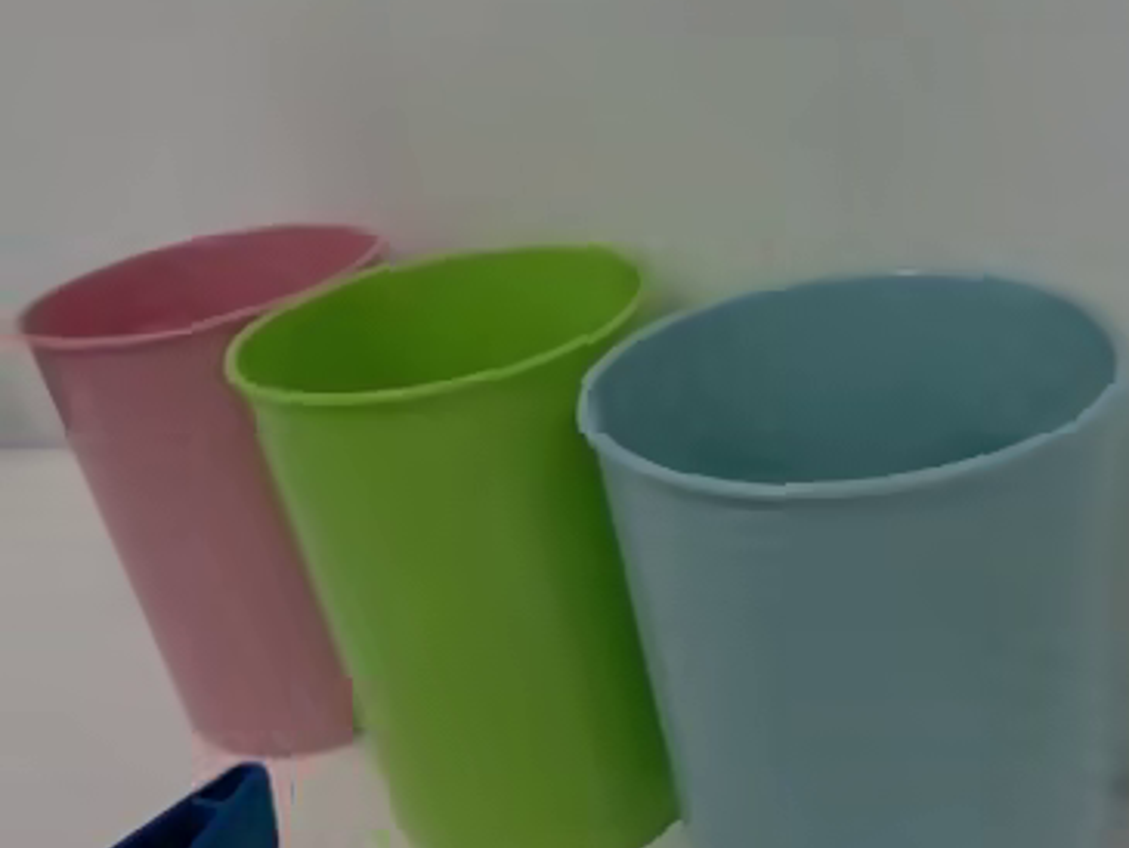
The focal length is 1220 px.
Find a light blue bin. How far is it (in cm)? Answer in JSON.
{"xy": [876, 595], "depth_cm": 31.5}
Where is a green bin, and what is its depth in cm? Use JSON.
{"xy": [434, 471], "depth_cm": 40.9}
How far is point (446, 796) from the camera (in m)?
0.482
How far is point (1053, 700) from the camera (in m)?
0.348
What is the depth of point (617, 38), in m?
0.485
